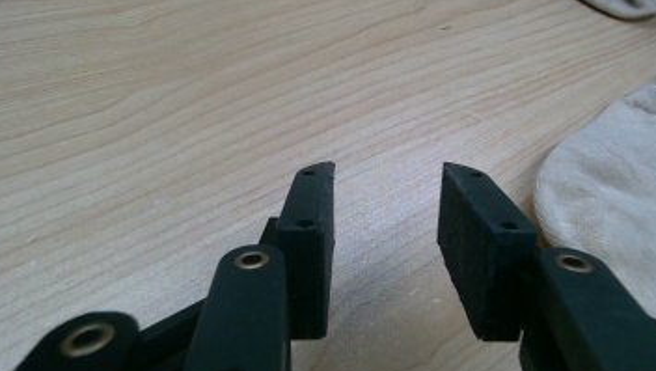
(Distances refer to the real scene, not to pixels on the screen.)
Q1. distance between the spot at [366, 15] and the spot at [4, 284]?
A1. 18.5 cm.

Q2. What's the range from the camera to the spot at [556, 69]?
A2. 19.0 cm.

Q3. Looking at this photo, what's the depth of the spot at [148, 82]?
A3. 17.2 cm.

